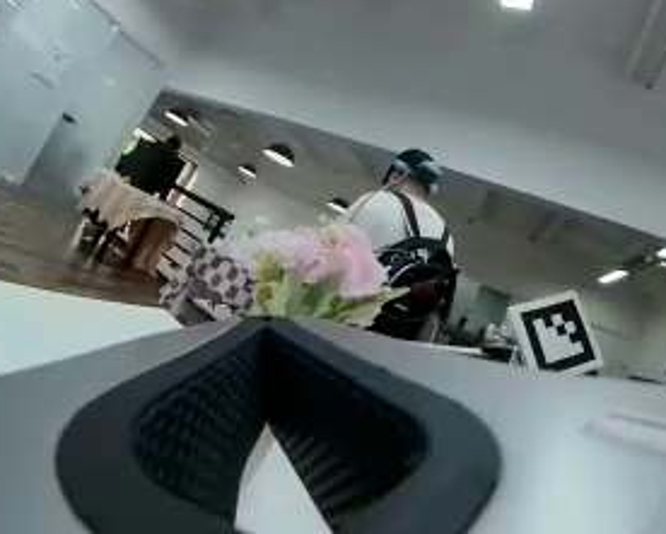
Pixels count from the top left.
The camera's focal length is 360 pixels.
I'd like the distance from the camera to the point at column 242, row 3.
around 4.00 meters
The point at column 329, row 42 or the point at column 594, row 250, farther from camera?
the point at column 594, row 250
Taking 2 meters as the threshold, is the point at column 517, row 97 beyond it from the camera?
yes
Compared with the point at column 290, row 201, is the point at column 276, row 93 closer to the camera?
yes
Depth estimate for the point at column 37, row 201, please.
around 3.33 meters
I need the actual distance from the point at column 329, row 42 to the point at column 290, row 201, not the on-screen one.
around 2.59 meters
